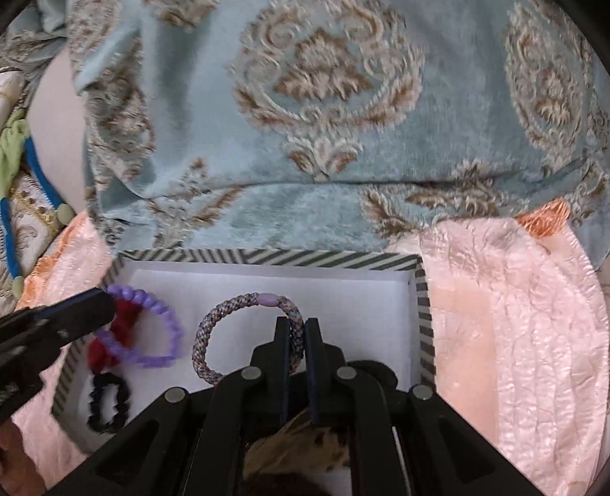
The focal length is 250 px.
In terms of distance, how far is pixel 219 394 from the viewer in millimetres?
64

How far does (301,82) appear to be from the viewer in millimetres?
219

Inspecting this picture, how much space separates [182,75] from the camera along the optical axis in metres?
0.229

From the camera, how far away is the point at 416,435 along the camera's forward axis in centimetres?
5.2

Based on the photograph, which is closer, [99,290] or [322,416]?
[322,416]

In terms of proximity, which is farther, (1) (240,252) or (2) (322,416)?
(1) (240,252)

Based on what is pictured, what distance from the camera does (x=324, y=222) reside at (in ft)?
0.824

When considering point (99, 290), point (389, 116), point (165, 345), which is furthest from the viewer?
point (389, 116)

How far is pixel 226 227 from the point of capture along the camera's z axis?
10.82 inches

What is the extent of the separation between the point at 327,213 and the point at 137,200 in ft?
1.057

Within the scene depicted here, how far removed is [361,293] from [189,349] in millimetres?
157

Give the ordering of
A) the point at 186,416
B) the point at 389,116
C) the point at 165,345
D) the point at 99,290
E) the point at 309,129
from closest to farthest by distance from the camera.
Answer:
the point at 186,416 → the point at 99,290 → the point at 165,345 → the point at 389,116 → the point at 309,129

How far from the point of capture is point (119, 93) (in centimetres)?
24.9

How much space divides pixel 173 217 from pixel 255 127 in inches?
6.61

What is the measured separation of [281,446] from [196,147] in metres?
0.330

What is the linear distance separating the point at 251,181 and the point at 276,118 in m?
0.080

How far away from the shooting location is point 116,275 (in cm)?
23.6

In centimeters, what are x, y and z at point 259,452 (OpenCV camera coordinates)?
(-2.4, 11.0, 9.7)

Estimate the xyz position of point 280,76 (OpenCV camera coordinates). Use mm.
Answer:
(-24, -187, 219)

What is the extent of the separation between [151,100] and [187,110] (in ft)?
0.193

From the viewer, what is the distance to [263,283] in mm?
220

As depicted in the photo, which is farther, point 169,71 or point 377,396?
point 169,71

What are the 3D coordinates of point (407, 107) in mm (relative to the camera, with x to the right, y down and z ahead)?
(105, -142, 204)
